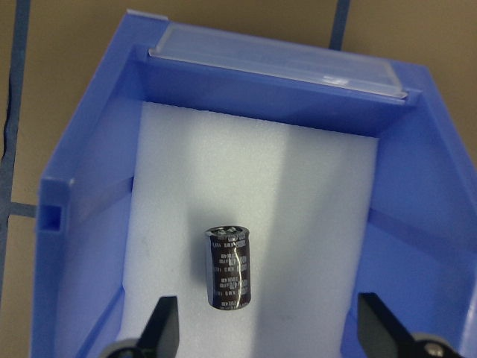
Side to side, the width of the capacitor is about 30 mm.
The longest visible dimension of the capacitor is 55 mm.
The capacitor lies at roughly 225 mm from the camera.
